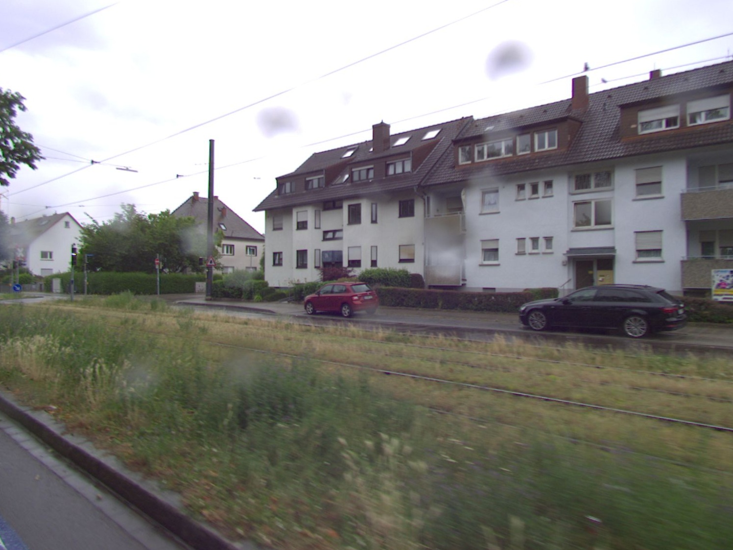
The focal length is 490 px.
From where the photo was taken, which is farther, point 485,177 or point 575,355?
point 485,177

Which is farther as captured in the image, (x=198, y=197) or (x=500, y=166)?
(x=198, y=197)

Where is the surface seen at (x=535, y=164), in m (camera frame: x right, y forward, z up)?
(8.64, 24.83, 5.50)

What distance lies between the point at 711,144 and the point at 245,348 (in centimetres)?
1960

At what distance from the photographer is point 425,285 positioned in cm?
2841

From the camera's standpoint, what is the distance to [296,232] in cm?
3579

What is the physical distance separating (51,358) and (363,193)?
2551 centimetres

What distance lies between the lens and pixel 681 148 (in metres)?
20.1

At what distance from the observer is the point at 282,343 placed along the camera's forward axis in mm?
11513

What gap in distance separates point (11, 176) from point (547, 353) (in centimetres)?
1327

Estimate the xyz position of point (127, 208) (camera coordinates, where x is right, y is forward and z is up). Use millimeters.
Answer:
(-23917, 48903, 6467)

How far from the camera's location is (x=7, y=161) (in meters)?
12.1

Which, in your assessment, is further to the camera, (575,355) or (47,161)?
(47,161)

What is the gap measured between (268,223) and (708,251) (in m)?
29.2

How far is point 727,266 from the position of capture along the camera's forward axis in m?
19.1

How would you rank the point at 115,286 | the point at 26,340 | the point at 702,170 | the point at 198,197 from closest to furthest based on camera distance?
1. the point at 26,340
2. the point at 702,170
3. the point at 115,286
4. the point at 198,197

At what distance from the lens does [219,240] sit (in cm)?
5674

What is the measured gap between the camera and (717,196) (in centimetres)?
1935

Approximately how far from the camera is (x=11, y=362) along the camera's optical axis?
728 centimetres

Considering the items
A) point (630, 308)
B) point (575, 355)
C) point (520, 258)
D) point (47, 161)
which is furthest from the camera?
point (520, 258)

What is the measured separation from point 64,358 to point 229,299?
2728 centimetres

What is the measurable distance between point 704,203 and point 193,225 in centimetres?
5005

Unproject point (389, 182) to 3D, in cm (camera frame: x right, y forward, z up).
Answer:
(144, 3095, 570)
